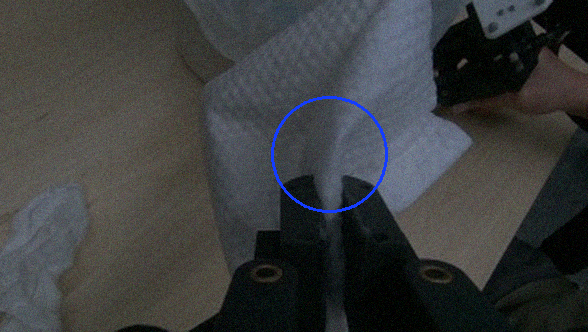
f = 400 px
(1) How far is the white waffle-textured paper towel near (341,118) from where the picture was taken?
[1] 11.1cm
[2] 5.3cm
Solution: 1
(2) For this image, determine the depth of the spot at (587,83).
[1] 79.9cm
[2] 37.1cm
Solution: 2
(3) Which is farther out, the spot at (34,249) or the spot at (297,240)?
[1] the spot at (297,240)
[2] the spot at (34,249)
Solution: 2
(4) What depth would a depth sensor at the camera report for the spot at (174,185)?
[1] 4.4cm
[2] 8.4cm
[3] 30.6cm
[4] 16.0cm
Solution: 3
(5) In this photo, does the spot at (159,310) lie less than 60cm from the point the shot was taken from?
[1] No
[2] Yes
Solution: 2
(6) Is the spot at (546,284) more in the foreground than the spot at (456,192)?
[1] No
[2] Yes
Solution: 1
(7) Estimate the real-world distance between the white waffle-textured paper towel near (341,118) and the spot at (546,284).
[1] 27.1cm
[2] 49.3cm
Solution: 2
